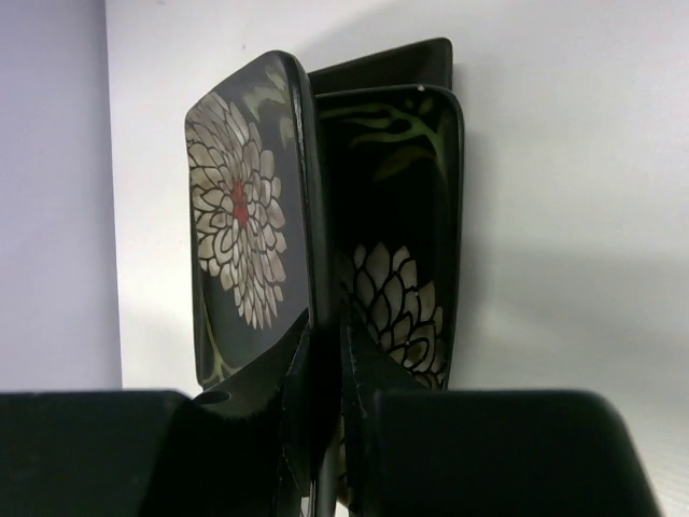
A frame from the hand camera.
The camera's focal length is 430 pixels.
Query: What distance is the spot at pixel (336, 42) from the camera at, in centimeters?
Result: 23.0
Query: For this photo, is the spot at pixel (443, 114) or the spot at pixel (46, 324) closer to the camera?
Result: spot at pixel (443, 114)
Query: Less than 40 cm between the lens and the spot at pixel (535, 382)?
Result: yes
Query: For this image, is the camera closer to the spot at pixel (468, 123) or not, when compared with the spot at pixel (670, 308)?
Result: no
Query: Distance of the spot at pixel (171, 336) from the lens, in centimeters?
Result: 40.2
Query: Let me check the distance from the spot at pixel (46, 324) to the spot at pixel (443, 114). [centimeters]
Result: 49.3
